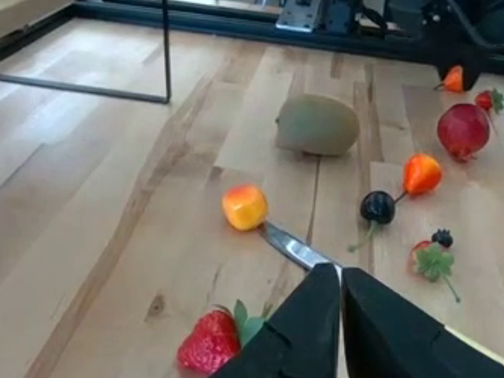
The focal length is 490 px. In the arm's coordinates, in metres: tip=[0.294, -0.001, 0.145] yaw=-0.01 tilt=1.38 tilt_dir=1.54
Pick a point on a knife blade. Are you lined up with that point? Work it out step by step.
Knife blade: at (293, 247)
Going straight down, the gripper lands: below the image
Error right in the image: about 0.002 m
Error up in the image: about 0.181 m
Image right, in the arm's axes = (cos(yaw), sin(yaw)) = (cos(-0.01), sin(-0.01)) = (1.000, -0.010)
Image up, in the arm's axes = (-sin(yaw), cos(yaw)) = (0.010, 1.000)
Move = error right * image right + error up * image up = 0.002 * (1.000, -0.010) + 0.181 * (0.010, 1.000) = (0.004, 0.181) m
New position = tip + move = (0.294, -0.001) + (0.004, 0.181) = (0.298, 0.180) m
Length of the move = sqrt(0.004^2 + 0.181^2) = 0.181 m
Lined up (within 0.02 m)? 0.181 >= 0.02, so no
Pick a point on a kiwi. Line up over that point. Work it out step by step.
Kiwi: at (316, 121)
Going straight down, the gripper lands: below the image
Error right in the image: about 0.015 m
Error up in the image: about 0.307 m
Image right, in the arm's axes = (cos(yaw), sin(yaw)) = (cos(-0.01), sin(-0.01)) = (1.000, -0.010)
Image up, in the arm's axes = (-sin(yaw), cos(yaw)) = (0.010, 1.000)
Move = error right * image right + error up * image up = 0.015 * (1.000, -0.010) + 0.307 * (0.010, 1.000) = (0.018, 0.307) m
New position = tip + move = (0.294, -0.001) + (0.018, 0.307) = (0.312, 0.306) m
Length of the move = sqrt(0.018^2 + 0.307^2) = 0.308 m
Already lined up (within 0.02 m)? 0.308 >= 0.02, so no
